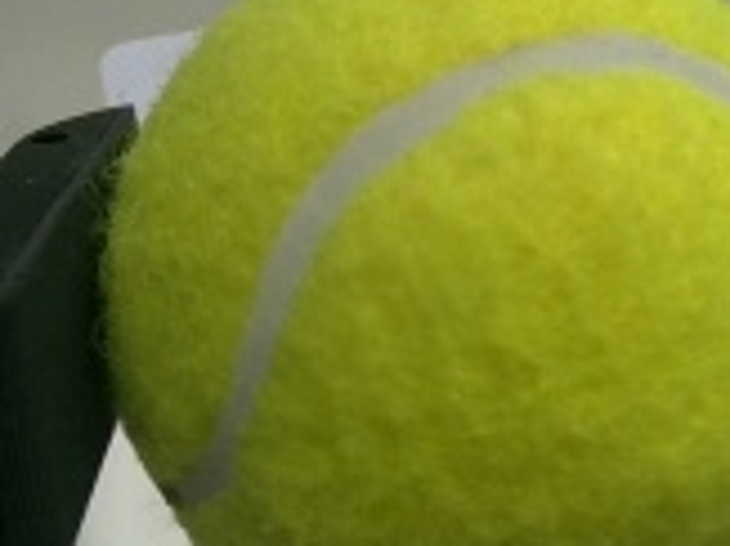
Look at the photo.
What's the camera depth reading for the point at (x=24, y=503)?

7.8 cm

What's the camera depth reading for the point at (x=445, y=275)?

6.4 cm

What's the camera depth reading for the point at (x=539, y=136)?

6.4 cm

What's the camera depth reading for the point at (x=611, y=516)?

6.7 cm

What's the camera depth reading for the point at (x=38, y=38)?

17.8 cm

What's the camera depth reading for the point at (x=235, y=261)?

7.1 cm

From this vantage point, how far off is the point at (x=441, y=230)?

6.4 cm

